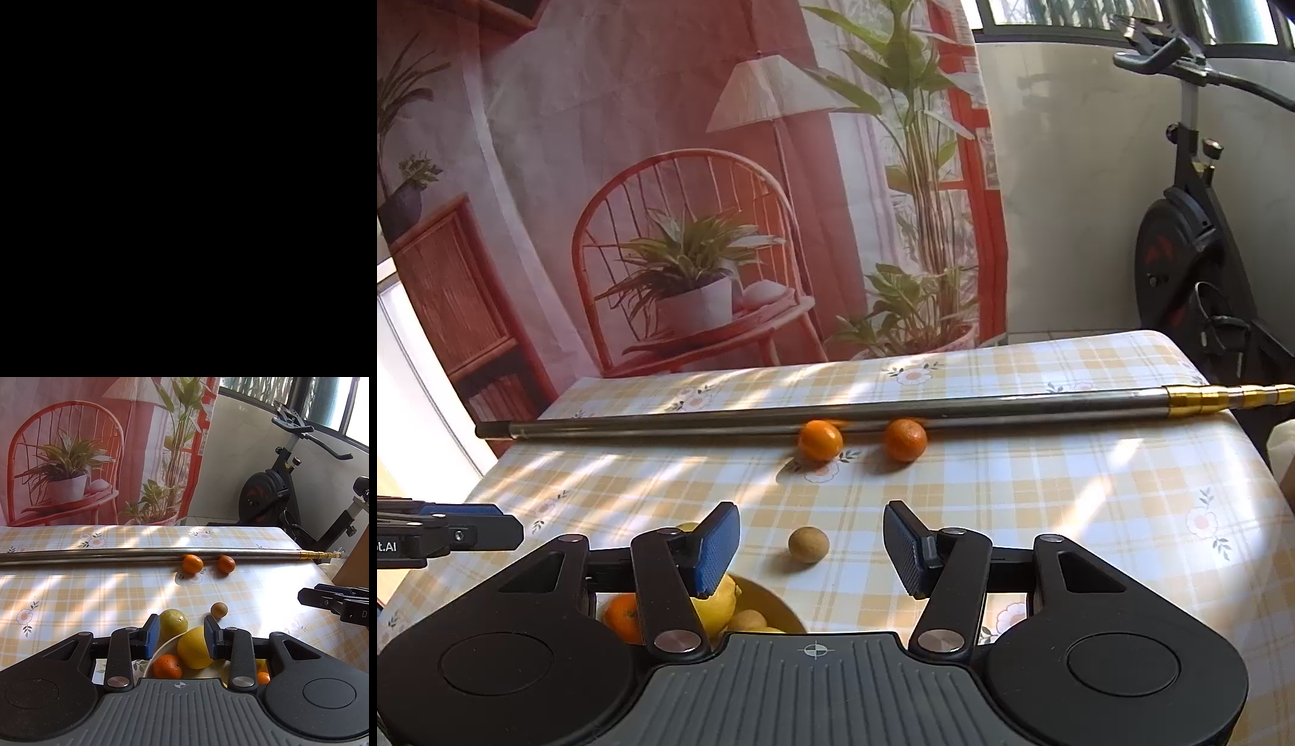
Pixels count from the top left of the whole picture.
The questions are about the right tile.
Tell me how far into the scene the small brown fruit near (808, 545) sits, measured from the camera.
That's 0.295 m.
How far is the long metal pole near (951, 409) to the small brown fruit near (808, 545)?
approx 0.174 m
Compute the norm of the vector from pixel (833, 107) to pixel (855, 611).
They're about 0.787 m apart.
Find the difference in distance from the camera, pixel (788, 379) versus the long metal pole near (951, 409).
0.160 m farther.
